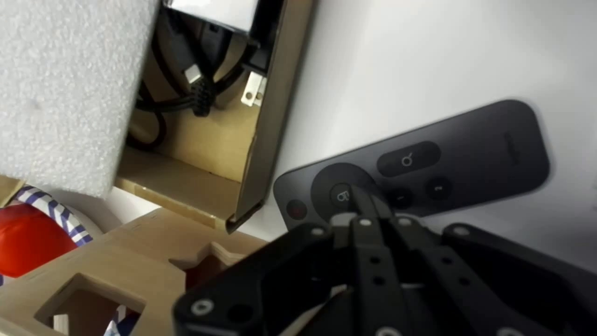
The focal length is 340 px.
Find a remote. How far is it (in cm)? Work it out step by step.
Position in the image: (481, 159)
Edge pixels: (284, 222), (542, 137)
Span in the image = sqrt((542 - 284)**2 + (222 - 137)**2) = 272 px
Physical span ~ 14.4 cm
Distance = focal length * physical span / span in the image = 340 * 14.4 / 272 = 18.0 cm
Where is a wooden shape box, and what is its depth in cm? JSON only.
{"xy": [153, 262], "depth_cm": 18.2}
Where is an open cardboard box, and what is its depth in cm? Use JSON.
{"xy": [275, 107], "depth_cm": 18.0}
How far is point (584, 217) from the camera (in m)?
0.169
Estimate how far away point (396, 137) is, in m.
0.184
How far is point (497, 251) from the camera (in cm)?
10.8
